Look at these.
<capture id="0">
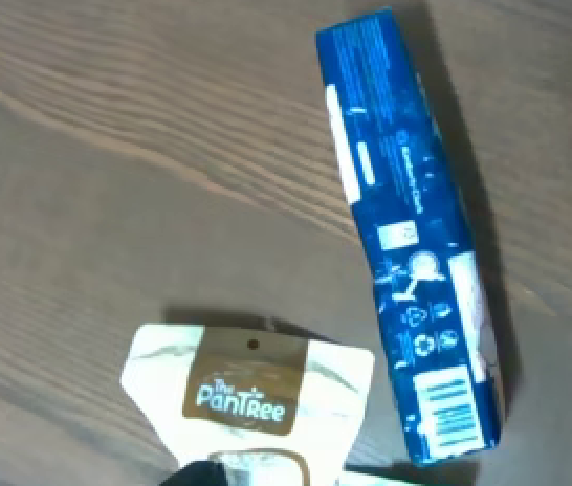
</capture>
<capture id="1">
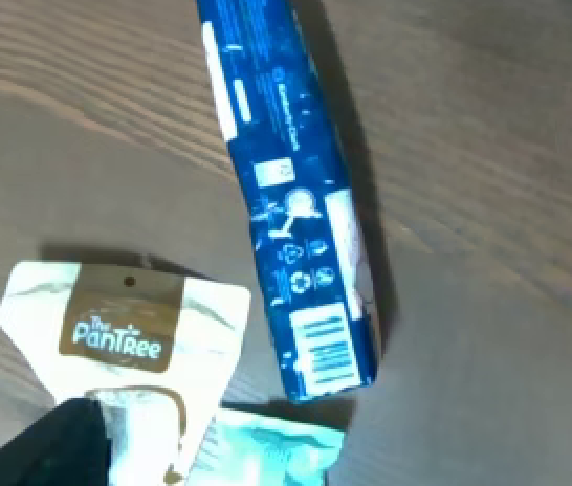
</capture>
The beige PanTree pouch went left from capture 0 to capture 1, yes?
yes
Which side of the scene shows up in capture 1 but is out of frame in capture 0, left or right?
right
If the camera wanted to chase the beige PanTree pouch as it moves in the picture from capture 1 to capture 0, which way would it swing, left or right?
right
